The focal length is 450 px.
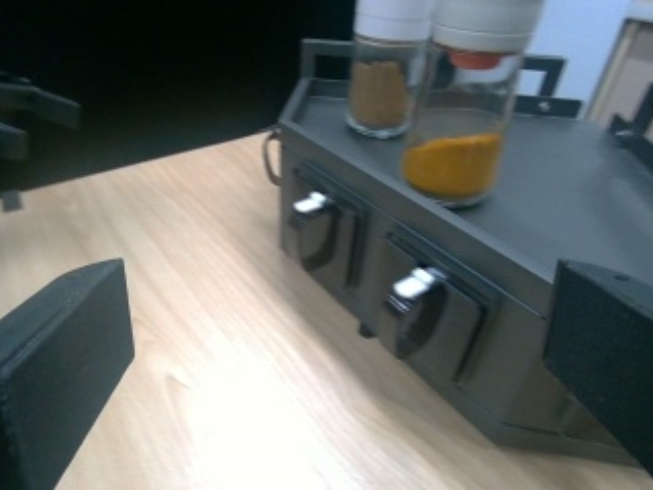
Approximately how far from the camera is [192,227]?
1.844ft

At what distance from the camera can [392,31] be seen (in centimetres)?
36.7

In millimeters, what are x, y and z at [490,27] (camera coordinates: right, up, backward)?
(93, 124, -259)

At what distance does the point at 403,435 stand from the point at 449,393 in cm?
5.0

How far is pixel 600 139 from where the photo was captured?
0.470 metres

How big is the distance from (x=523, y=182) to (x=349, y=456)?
0.851 feet

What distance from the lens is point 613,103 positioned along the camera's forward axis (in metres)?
1.541

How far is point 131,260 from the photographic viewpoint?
0.499m

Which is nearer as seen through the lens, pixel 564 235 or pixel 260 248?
pixel 564 235

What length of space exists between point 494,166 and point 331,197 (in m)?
0.123

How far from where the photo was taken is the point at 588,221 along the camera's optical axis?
0.343 meters

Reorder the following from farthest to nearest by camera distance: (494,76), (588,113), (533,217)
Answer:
(588,113)
(533,217)
(494,76)

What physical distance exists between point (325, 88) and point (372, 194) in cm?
22.8

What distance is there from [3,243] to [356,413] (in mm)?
461

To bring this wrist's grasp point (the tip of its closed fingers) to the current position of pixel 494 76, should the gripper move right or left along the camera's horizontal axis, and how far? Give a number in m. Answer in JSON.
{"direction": "right", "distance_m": 0.101}

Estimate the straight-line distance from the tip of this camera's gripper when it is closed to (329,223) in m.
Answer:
0.259

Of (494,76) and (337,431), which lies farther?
(337,431)

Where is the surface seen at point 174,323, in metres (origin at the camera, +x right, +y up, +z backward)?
(-0.148, -0.076, -0.422)

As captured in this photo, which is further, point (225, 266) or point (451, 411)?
point (225, 266)

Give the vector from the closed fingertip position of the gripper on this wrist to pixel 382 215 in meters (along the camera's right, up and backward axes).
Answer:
(0.039, 0.029, -0.219)

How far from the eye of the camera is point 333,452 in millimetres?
328

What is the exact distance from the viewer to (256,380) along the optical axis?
375mm

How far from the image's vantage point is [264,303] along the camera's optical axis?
45.6 cm

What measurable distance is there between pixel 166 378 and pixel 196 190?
0.340 metres

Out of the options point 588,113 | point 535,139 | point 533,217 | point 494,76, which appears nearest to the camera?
point 494,76

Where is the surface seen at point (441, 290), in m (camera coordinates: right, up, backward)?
(0.075, -0.030, -0.297)

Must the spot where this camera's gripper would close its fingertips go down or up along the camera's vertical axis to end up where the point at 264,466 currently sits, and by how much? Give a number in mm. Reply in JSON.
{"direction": "down", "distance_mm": 152}
